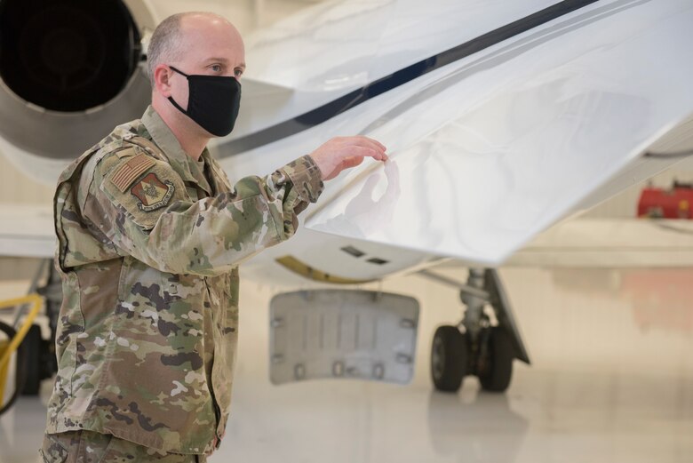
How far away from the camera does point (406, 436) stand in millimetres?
5945

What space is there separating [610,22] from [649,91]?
65cm

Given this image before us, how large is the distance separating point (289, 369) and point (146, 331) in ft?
10.9

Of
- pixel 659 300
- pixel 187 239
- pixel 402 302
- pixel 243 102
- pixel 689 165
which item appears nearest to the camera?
pixel 187 239

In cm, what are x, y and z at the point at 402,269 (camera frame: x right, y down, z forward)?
(30, 20, 490)

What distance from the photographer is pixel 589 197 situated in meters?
2.17

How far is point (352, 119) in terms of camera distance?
4008 millimetres

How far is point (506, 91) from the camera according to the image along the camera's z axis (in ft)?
9.31

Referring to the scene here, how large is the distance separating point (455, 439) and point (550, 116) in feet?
12.5

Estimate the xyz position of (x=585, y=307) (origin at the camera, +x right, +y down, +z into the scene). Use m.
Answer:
(3.57, 1.13, 13.73)

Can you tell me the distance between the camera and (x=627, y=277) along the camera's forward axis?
18.6 m

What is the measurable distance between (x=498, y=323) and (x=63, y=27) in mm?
4045

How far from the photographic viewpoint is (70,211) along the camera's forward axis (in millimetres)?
2396

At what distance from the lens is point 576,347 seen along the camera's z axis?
388 inches

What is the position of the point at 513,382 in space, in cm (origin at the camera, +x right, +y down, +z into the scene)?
(143, 129, 789)

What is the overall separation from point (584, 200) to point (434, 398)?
5180 millimetres

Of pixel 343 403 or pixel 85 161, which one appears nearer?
pixel 85 161

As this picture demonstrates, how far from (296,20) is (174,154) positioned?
109 inches

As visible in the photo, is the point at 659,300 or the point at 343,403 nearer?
the point at 343,403

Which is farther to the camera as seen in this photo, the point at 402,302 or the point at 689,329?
the point at 689,329

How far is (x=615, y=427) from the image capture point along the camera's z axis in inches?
250

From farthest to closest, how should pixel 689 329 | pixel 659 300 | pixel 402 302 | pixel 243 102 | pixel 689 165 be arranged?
pixel 659 300 > pixel 689 329 > pixel 402 302 > pixel 243 102 > pixel 689 165

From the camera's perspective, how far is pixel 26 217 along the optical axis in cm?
729
